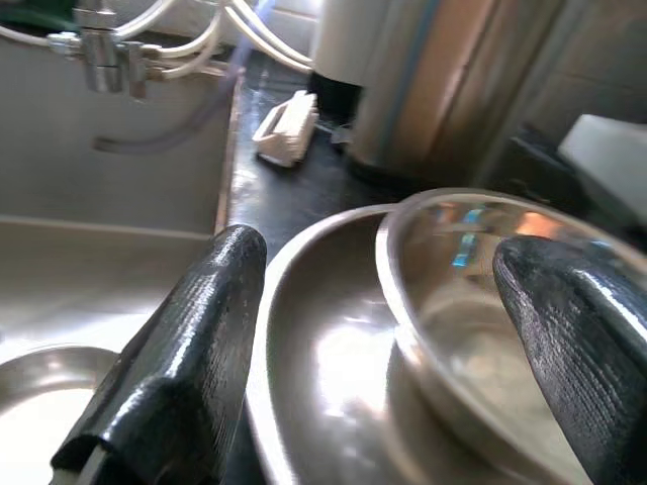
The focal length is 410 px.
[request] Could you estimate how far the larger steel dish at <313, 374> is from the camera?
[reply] 148 millimeters
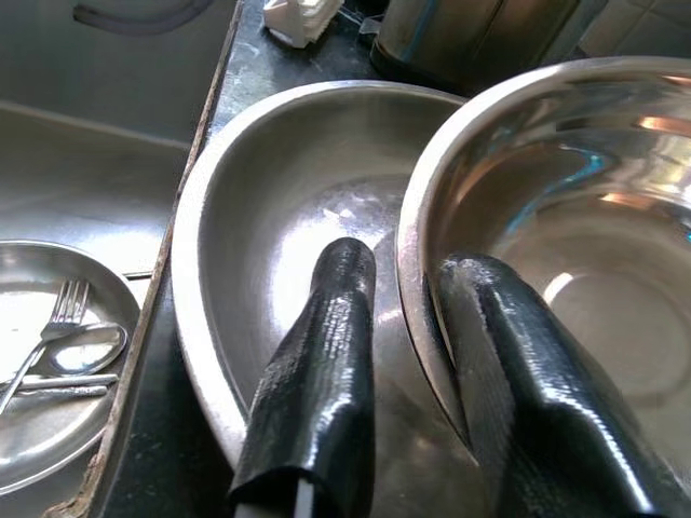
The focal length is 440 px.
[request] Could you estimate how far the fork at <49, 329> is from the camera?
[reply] 308 millimeters
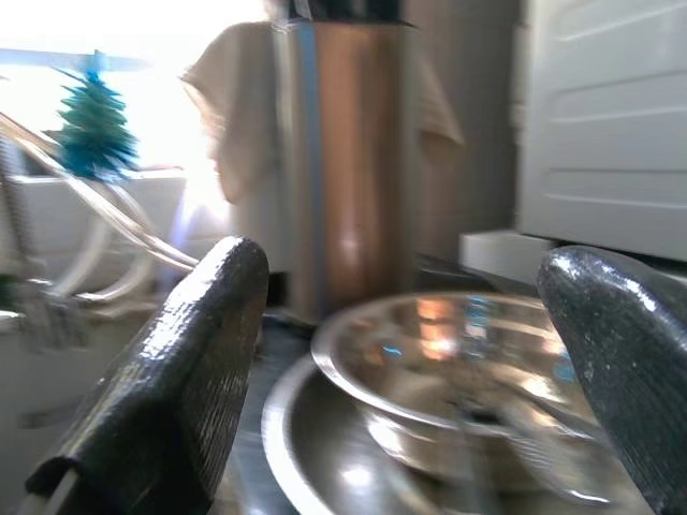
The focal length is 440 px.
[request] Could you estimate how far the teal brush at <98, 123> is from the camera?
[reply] 327 millimeters
